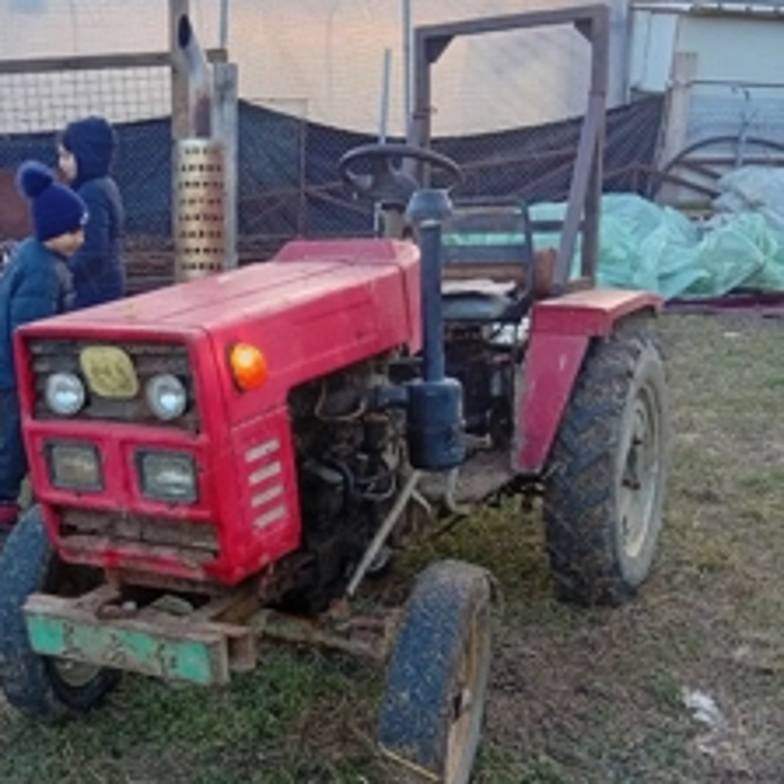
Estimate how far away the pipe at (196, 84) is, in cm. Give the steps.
Edge pixels: (188, 16), (205, 138)
Physical span ≈ 29.4 cm
Span in the image = √((205 - 188)² + (138 - 16)²) = 123 px
Focal length ≈ 1090 px
Depth = focal length × physical span / span in the image = 1090 × 29.4 / 123 = 260.5 cm
